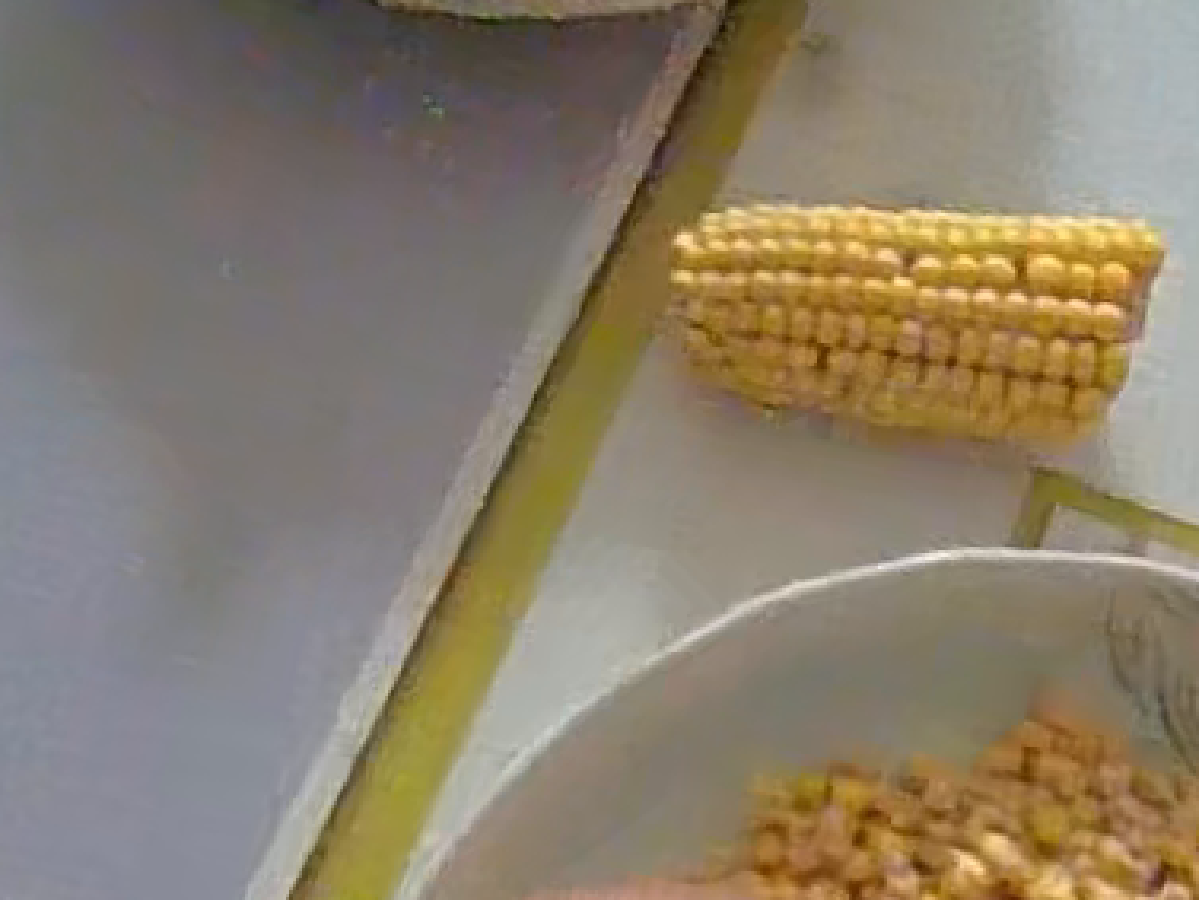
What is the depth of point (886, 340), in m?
0.287
